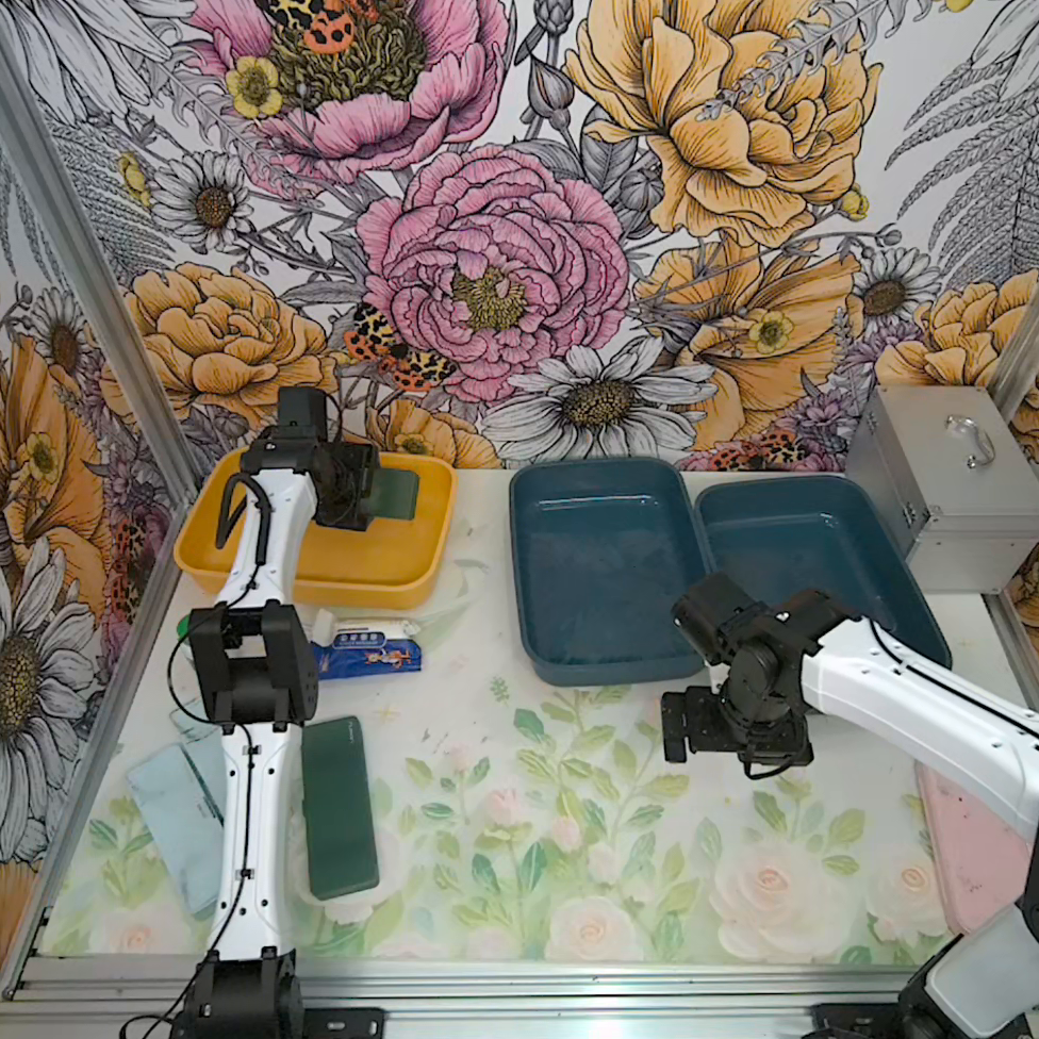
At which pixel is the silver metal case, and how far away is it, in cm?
(940, 465), 104.7 cm
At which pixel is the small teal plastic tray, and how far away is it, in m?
(570, 515), 1.176 m
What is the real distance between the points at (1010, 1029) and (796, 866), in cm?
22.9
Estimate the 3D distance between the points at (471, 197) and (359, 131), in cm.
13.8
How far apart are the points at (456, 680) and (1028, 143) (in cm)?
90.6
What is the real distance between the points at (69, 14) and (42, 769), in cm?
79.1
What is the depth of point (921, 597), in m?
1.01
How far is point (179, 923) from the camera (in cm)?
83.0
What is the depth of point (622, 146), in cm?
90.0
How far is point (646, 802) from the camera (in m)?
0.91
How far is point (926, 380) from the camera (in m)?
1.15
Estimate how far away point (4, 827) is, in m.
0.85
